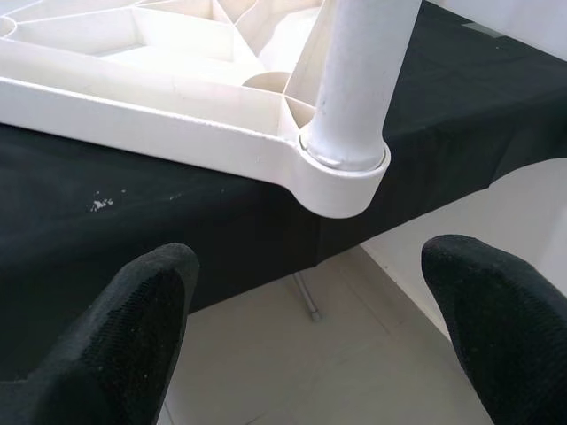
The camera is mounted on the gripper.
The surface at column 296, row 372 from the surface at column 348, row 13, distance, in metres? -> 0.801m
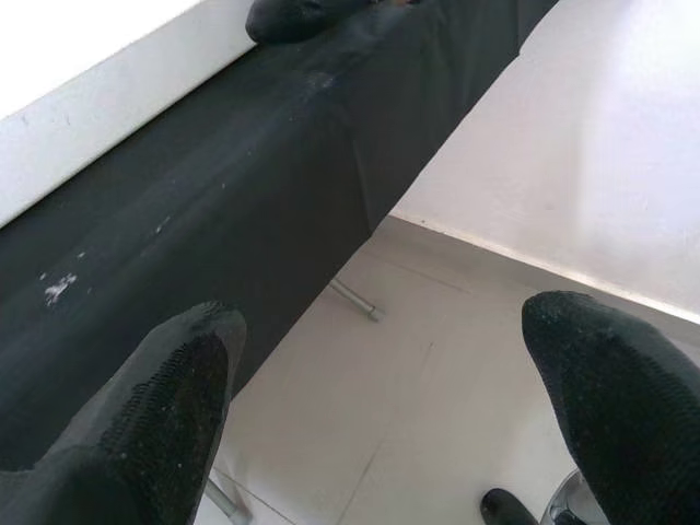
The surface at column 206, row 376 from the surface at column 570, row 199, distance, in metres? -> 0.839m
